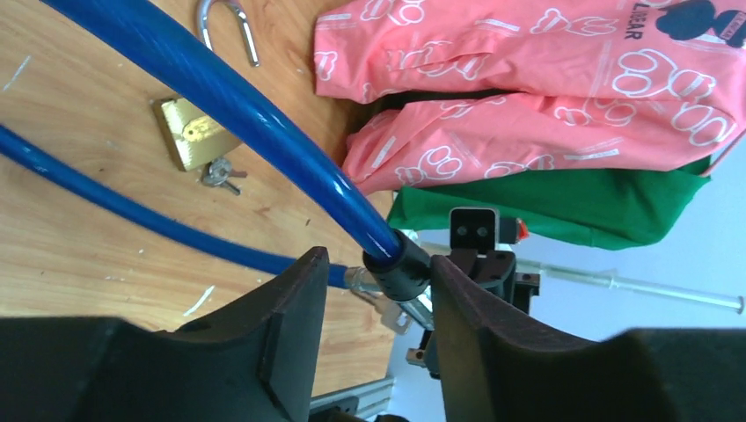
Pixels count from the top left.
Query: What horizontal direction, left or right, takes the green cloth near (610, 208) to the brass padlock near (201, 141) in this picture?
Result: left
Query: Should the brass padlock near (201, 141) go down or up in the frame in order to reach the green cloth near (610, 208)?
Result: down
